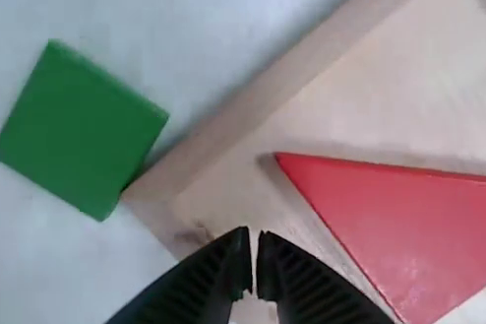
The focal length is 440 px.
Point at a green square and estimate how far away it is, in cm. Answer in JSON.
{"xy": [77, 128], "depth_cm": 12.6}
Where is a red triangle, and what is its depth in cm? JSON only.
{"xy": [437, 240], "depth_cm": 13.4}
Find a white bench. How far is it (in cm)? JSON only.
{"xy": [13, 317], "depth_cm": 14.0}
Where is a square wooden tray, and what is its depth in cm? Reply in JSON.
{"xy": [289, 82], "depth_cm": 12.4}
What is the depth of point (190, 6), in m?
0.118
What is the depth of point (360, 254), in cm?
13.5
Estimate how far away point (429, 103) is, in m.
0.127
